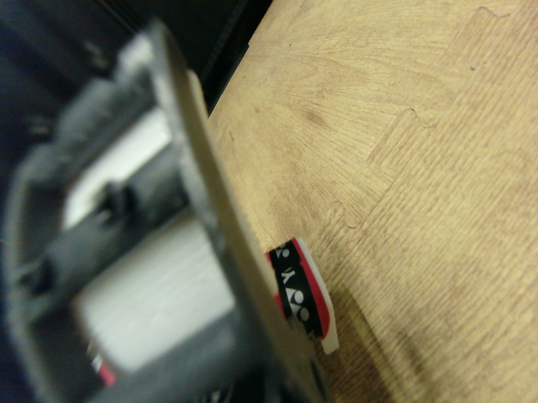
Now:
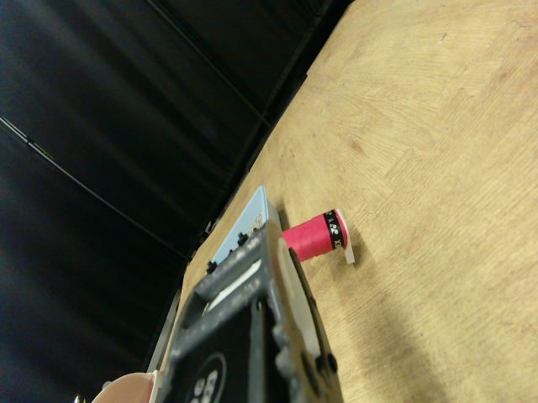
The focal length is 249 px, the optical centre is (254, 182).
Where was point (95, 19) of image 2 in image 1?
out of view
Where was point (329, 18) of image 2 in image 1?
out of view
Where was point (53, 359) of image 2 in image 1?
out of view
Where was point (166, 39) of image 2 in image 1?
out of view
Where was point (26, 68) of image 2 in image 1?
out of view
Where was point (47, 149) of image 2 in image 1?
out of view
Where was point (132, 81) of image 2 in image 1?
[12, 48]
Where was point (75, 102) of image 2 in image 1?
out of view
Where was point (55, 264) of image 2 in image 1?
out of view
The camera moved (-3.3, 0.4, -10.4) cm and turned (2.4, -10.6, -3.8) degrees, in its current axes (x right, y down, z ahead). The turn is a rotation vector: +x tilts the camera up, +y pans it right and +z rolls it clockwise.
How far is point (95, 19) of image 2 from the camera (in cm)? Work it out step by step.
Match in image 1: out of view, so can't triangulate
Depth ≈ 61.8 cm
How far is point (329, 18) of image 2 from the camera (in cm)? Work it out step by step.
Match in image 1: out of view, so can't triangulate
Depth ≈ 74.3 cm
